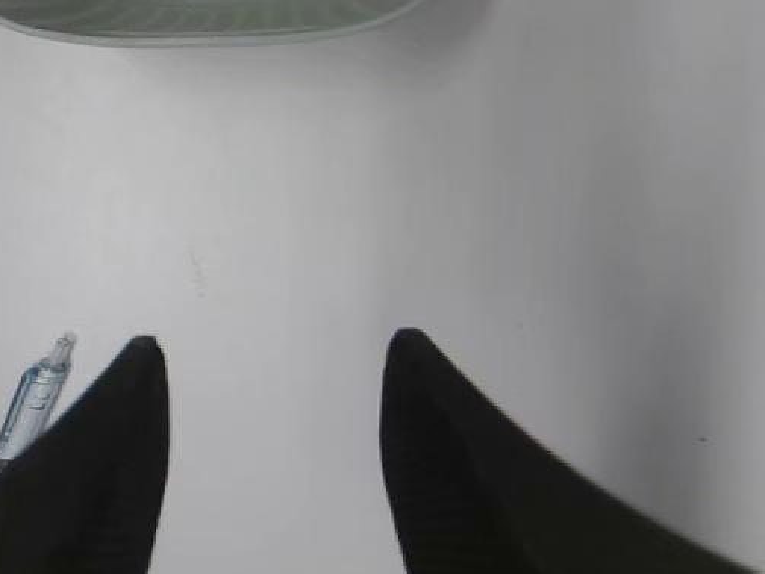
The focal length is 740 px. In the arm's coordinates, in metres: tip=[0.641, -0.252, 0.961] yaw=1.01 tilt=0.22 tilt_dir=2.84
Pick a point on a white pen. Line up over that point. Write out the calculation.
White pen: pixel (40, 386)
Where the gripper would land: (293, 204)
Gap right in the picture ≈ -0.104 m
Gap up in the picture ≈ -0.076 m
Picture right, in the arm's axes = (cos(yaw), sin(yaw)) = (cos(1.01), sin(1.01)) = (0.532, 0.847)
Picture up, in the arm's axes = (-sin(yaw), cos(yaw)) = (-0.847, 0.532)
Move = gap right * picture right + gap up * picture up = -0.104 * (0.532, 0.847) + (-0.076) * (-0.847, 0.532) = (0.009, -0.129) m
Target = tip + move = (0.641, -0.252) + (0.009, -0.129) = (0.650, -0.381) m
Length of the move = sqrt(0.009^2 + (-0.129)^2) = 0.129 m
Lined up before moving (within 0.02 m)? 0.129 >= 0.02, so no
